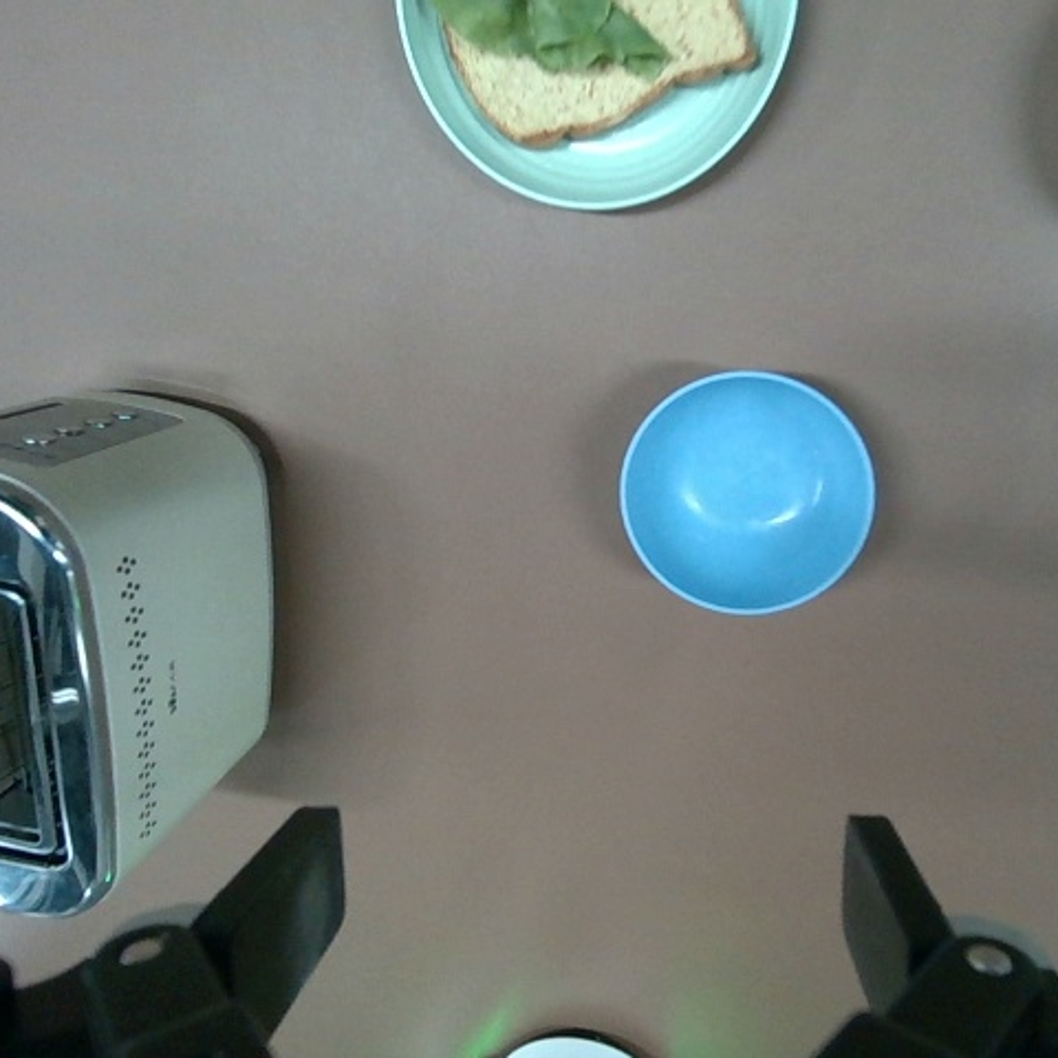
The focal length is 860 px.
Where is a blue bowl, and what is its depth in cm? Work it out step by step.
Location: (746, 472)
Opposite edges: (620, 493), (876, 493)
Apparent size = 876 - 620 = 256 px
Physical size ≈ 13.8 cm
Distance = focal length * physical size / apparent size = 860 * 13.8 / 256 = 46.4 cm
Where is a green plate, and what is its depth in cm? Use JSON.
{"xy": [677, 137], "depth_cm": 44.3}
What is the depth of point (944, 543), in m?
0.504
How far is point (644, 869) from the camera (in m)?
0.608
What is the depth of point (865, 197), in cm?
44.8
